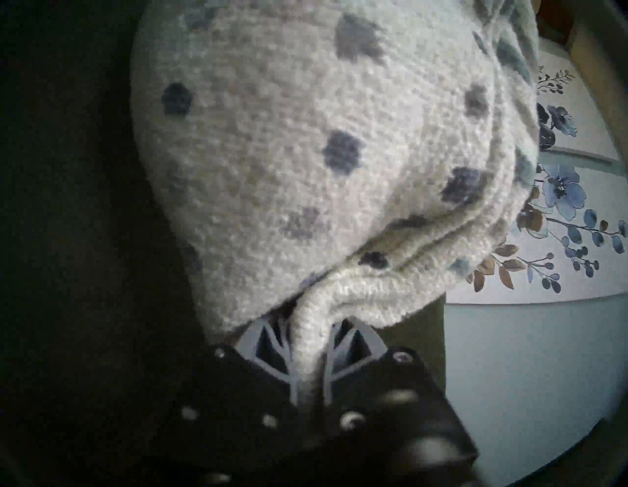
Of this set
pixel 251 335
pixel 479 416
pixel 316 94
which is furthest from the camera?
pixel 479 416

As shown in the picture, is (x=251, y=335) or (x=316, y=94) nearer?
(x=316, y=94)

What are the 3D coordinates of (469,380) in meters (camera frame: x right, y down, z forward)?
(0.592, 0.514, 0.777)

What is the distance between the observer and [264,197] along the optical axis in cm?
7.4

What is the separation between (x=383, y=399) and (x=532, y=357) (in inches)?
45.10

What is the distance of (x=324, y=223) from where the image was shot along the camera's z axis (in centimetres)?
8.4

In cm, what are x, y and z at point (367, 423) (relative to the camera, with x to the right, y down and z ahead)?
(1.4, 4.3, 5.2)

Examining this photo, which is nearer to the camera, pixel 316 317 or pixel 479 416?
pixel 316 317

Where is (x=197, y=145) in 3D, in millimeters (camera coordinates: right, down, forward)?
(-34, -29, 69)

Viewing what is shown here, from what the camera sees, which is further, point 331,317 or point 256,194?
point 331,317

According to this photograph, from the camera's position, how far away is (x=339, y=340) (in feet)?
0.304

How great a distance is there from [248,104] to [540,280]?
1178 millimetres

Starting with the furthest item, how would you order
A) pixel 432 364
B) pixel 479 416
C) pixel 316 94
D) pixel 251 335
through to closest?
pixel 479 416
pixel 432 364
pixel 251 335
pixel 316 94

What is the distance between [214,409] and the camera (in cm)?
5.5

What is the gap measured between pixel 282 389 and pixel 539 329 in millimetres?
1165

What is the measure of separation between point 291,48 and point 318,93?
0.014 m

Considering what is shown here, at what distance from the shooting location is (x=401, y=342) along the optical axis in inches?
19.91

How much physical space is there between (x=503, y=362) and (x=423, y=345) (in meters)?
0.560

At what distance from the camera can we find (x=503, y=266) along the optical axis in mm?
829

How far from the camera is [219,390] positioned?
0.200 feet

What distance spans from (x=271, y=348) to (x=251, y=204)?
0.165ft

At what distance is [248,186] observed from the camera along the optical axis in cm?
7.2

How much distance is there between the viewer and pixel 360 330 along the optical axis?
8.9cm
